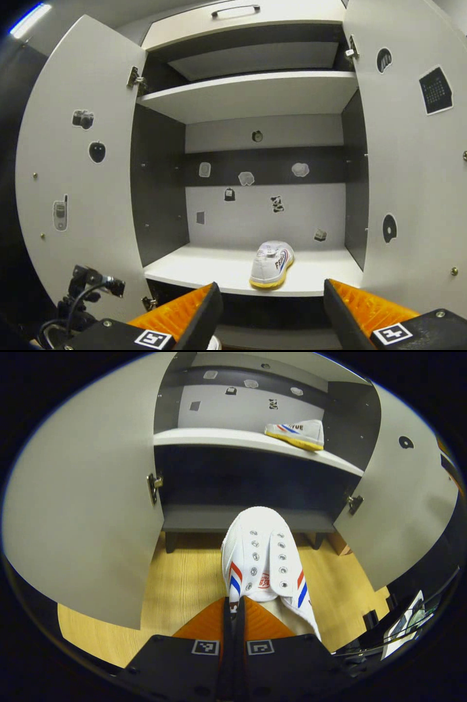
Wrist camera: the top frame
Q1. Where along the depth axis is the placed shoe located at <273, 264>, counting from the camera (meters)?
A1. approximately 0.36 m

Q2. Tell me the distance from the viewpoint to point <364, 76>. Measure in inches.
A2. approximately 11 in

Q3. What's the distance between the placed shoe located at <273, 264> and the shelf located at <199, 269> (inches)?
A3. approximately 8 in

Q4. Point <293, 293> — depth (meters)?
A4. approximately 0.33 m

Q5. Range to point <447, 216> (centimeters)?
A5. approximately 10 cm

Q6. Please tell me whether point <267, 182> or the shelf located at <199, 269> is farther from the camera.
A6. point <267, 182>

